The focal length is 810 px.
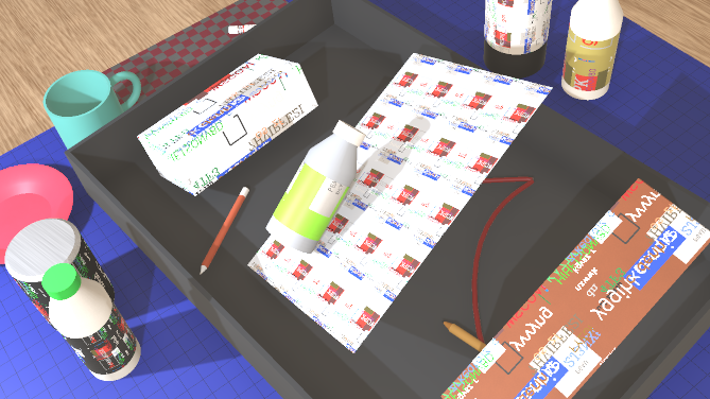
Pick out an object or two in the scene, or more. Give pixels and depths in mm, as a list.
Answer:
- bottle (90, 323): 720 mm
- pen (224, 229): 887 mm

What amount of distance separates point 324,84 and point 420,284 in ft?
1.047

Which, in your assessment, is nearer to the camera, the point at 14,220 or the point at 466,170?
the point at 466,170

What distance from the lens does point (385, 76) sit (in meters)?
1.018

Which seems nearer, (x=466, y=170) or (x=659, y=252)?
(x=659, y=252)

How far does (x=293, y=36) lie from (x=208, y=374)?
0.462m

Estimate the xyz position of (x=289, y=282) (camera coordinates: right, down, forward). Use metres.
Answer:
(-0.065, 0.083, 0.805)

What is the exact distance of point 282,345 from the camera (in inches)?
31.60

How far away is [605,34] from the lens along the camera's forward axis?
886 millimetres

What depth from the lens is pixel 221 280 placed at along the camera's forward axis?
2.807 ft

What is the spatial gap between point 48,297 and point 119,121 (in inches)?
9.24

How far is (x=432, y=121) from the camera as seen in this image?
0.812 metres

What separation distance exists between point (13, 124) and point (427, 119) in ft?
5.284

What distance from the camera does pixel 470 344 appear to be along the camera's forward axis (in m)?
0.778

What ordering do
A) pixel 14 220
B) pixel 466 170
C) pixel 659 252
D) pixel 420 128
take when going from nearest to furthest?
1. pixel 659 252
2. pixel 466 170
3. pixel 420 128
4. pixel 14 220

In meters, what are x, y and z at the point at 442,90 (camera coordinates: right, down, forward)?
(0.089, -0.112, 0.831)

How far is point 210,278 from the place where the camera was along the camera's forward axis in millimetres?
859

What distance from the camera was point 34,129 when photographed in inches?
81.89
